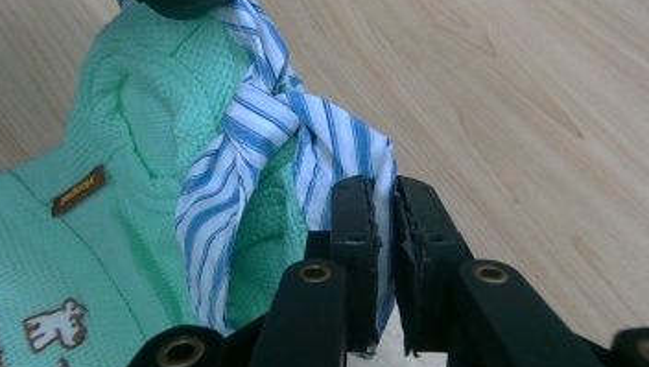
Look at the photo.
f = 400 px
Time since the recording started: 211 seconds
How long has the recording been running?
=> 211 seconds
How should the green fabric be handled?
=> Gently, without snagging the knit.
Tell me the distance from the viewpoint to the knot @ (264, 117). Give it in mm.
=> Depth: 97 mm.
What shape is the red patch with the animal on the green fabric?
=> The animal patch is white with a brown outline, not red, and it is shaped like the animal itself.
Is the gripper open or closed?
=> It is nearly closed, with fabric between its jaws.
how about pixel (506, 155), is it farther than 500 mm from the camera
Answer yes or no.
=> no
